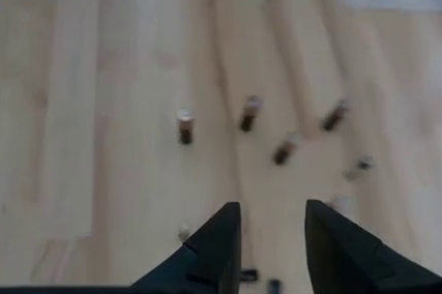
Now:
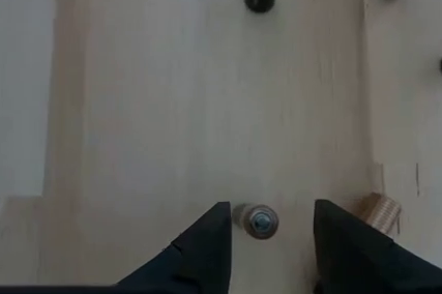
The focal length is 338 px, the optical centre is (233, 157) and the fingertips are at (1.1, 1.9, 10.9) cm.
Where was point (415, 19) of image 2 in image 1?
[259, 139]
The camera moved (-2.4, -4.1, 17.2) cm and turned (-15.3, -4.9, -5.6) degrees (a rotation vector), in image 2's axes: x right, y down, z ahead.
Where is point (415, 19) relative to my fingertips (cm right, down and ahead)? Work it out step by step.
Same point in image 1: (259, 139)
Lens distortion: small
With the camera's turn undone = (259, 139) rotated by (15.3, 4.9, 5.6) degrees = (297, 49)
Shift in x = 297 - 415 = -118 px
Pixels from centre = 297 - 233 = 64 px
Depth = (focal length · move right - pixels from centre · move ahead) / shift = (338 · (-2.4) - 64 · 17.2) / (-118) = (-811.2 - 1100.8) / (-118) = -1912 / (-118) = 16.2 cm
Right of the camera = (x - centre x) · depth / focal length = (415 - 233) · 16.2 / 338 = 8.7 cm
Down from the camera = (y - centre y) · depth / focal length = (19 - 157) · 16.2 / 338 = -6.6 cm
From the fingertips = (right, down, depth) - fingertips = (8.7, -6.6, 16.2) - (1.1, 1.9, 10.9) = (7.6, -8.5, 5.3) cm
Is that point where the fingertips would close? no
